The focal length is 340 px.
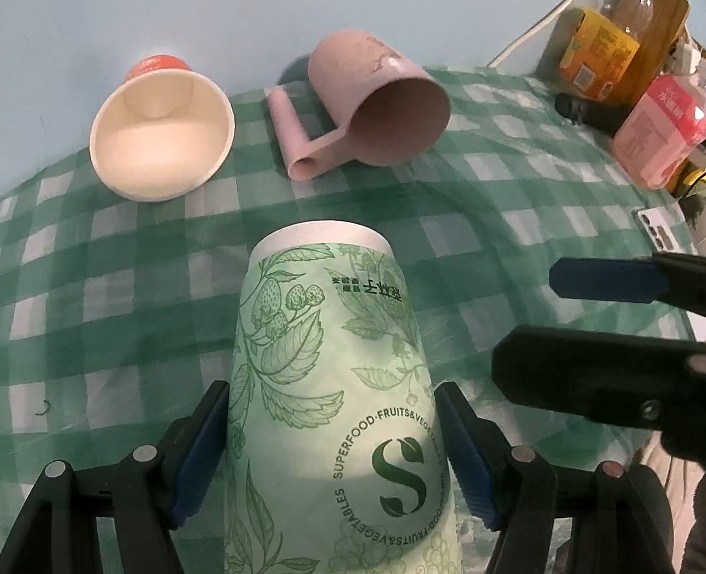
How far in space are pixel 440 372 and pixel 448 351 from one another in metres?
0.012

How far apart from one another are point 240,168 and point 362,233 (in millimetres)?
138

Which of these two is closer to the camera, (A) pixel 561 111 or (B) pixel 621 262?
(B) pixel 621 262

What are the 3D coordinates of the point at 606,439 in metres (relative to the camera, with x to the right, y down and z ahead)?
(0.162, 0.094, 0.153)

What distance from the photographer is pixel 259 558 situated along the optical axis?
58 millimetres

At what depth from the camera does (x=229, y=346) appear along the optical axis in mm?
156

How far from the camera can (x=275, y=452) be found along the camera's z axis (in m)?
0.071

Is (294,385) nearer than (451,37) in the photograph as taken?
Yes

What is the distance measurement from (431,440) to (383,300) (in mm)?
42

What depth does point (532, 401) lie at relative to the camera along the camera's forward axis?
6.6 centimetres

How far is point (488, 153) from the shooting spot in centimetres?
24.9

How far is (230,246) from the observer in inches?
7.09

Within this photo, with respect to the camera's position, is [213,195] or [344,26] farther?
[344,26]

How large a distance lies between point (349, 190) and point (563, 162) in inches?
8.86

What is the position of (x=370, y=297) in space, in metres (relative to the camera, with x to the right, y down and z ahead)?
(0.005, 0.003, 0.095)

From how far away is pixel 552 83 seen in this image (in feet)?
1.147

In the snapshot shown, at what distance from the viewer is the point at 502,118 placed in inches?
11.08

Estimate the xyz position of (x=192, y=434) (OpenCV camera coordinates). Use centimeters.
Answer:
(-4.2, 3.9, 7.6)

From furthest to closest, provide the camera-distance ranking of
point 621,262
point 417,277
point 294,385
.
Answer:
point 417,277
point 621,262
point 294,385

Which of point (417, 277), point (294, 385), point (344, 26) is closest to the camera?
point (294, 385)

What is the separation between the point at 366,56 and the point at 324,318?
17.5 centimetres

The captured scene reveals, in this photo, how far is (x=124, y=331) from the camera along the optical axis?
149mm

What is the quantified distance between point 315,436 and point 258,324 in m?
0.035
